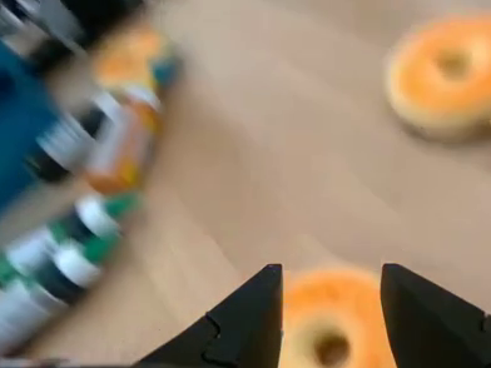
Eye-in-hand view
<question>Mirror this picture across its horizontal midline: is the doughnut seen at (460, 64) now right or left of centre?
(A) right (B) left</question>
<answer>(A) right</answer>
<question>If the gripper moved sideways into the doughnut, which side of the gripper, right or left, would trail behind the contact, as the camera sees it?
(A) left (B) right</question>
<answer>(A) left</answer>
